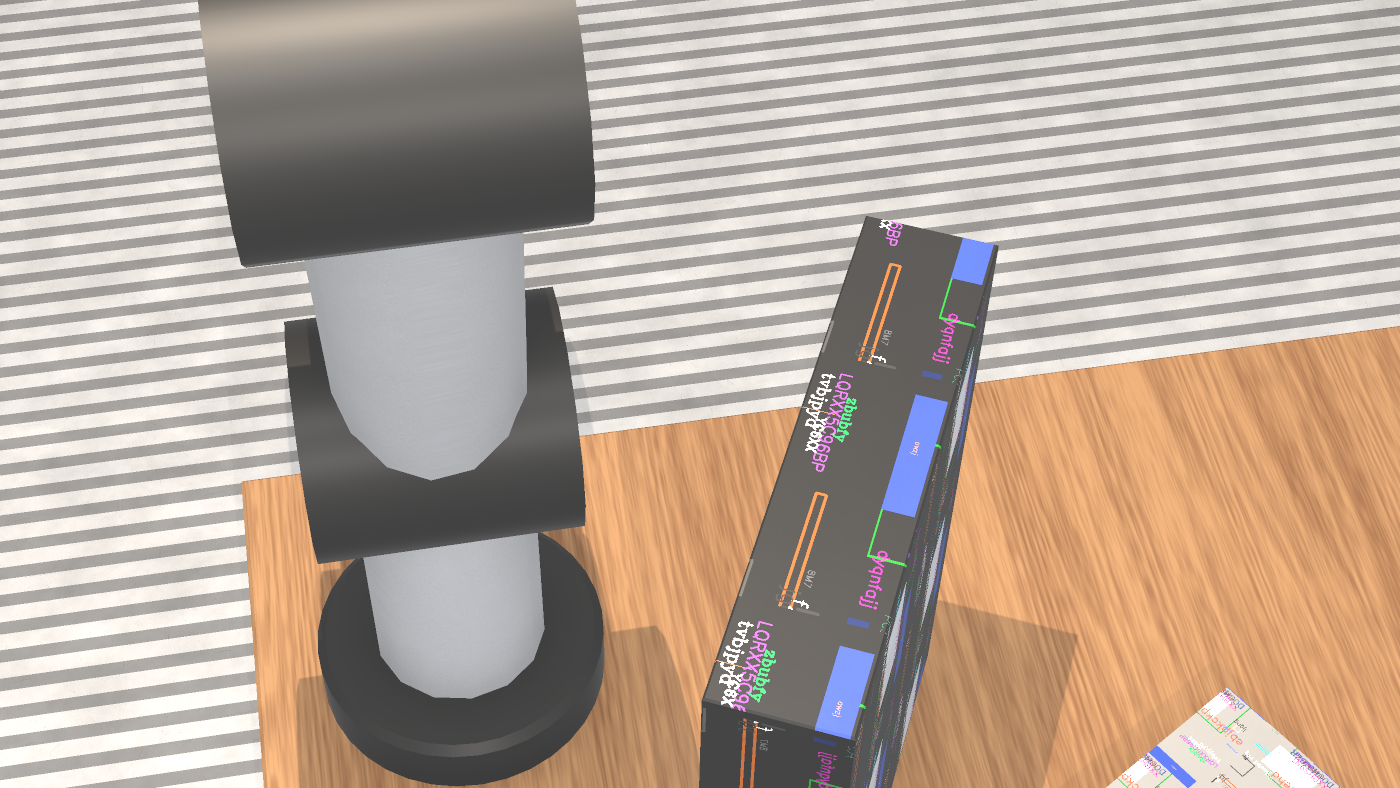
The range from the camera to the box near (854, 527) is eight hundred eight millimetres.
Looking at the point at (834, 659) and the point at (393, 604), the camera sits closer to the point at (834, 659).
A string stretched from the point at (354, 478) to the box near (854, 527) would measure two hundred seventeen millimetres.
Checking the point at (805, 591) against the point at (354, 478), the one with less depth is the point at (805, 591).
